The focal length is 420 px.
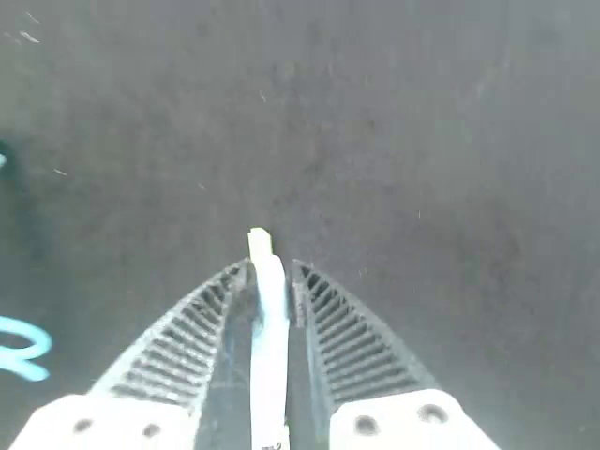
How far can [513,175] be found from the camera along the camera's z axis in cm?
28.6

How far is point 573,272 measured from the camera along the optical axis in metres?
0.282

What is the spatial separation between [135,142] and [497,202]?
23.8cm

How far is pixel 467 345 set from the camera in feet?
0.892

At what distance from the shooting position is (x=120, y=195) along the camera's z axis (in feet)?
0.865

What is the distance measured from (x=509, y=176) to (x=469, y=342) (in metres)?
0.113

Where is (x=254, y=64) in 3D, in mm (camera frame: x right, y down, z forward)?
(-27, -103, 280)

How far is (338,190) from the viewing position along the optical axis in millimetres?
276

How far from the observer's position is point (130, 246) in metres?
0.261

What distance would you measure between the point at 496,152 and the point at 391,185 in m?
0.076

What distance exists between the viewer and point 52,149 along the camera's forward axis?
263 millimetres

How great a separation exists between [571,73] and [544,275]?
5.62 inches

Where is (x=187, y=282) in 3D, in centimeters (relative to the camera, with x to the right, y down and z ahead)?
(-6.6, 3.8, 26.2)

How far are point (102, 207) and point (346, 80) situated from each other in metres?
0.176

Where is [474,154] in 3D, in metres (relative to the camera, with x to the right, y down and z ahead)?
(0.121, -0.044, 0.286)

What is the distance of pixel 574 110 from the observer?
0.295 meters

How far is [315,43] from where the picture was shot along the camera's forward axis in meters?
0.285

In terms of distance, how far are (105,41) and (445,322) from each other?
28.2cm
